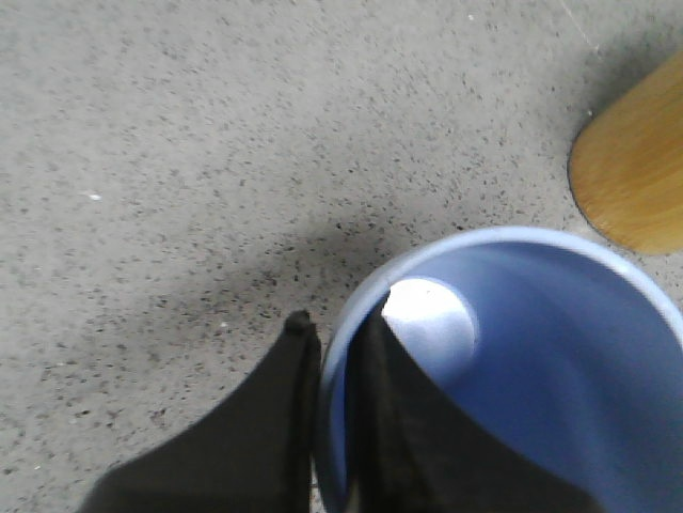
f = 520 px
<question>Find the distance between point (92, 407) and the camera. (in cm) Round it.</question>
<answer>I'd estimate 23 cm.</answer>
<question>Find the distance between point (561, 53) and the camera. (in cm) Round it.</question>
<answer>I'd estimate 29 cm.</answer>
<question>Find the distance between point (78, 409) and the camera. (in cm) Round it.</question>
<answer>I'd estimate 23 cm.</answer>
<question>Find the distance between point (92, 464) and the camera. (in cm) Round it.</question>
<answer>I'd estimate 23 cm.</answer>
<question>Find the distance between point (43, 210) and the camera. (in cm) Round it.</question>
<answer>I'd estimate 25 cm.</answer>
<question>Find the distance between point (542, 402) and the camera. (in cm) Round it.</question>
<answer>I'd estimate 15 cm.</answer>
